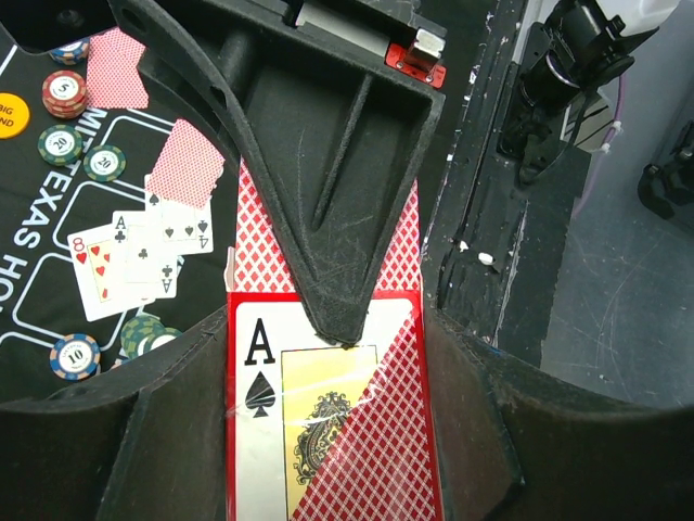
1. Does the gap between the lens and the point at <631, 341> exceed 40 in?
No.
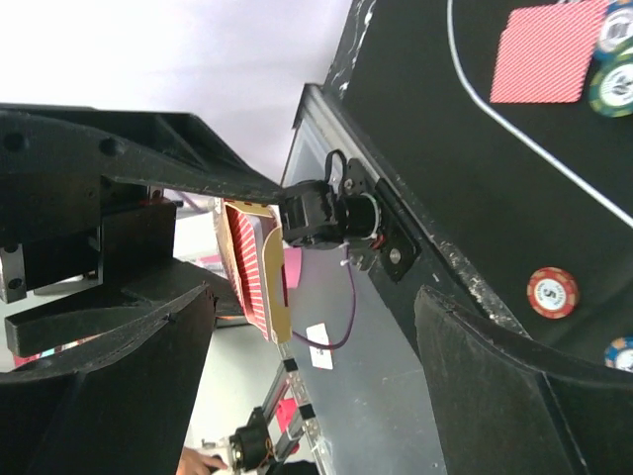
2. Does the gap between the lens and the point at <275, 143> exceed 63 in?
No.
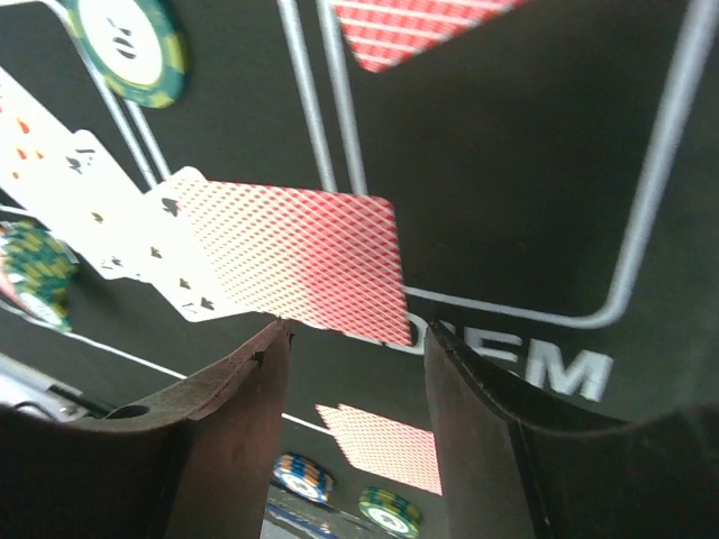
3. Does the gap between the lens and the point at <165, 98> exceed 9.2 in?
No.
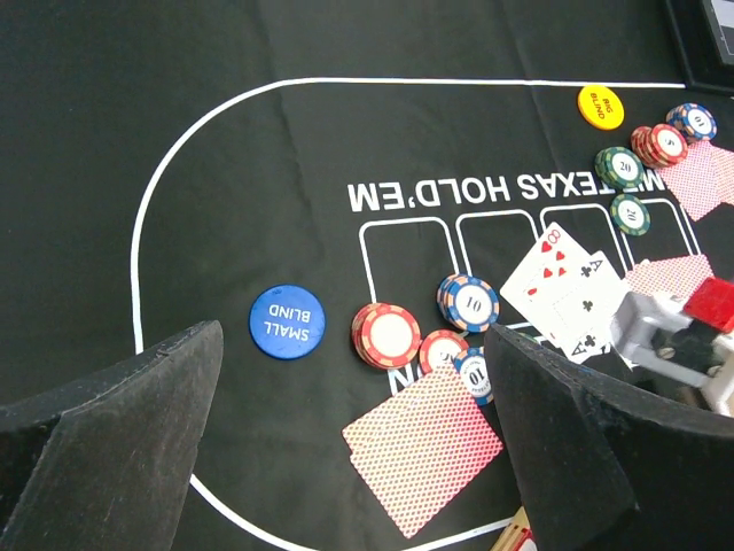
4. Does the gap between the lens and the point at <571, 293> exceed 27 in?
No.
